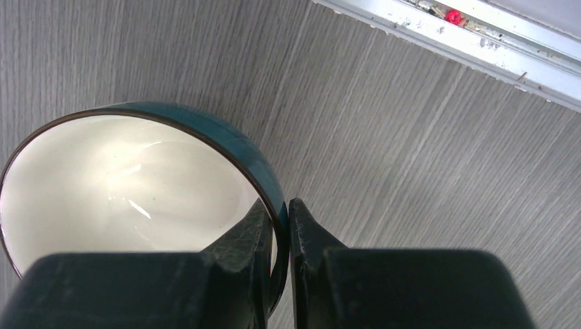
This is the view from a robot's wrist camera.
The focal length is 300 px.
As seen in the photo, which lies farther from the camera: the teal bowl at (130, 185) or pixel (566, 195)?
pixel (566, 195)

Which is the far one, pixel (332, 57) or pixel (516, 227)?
pixel (516, 227)

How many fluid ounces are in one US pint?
There are 16 fluid ounces in one US pint.

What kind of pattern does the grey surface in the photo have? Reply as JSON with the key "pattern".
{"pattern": "wood grain"}

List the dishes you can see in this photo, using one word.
Bowl

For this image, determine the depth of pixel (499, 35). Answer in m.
0.180

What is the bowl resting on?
A grey wood-grain surface

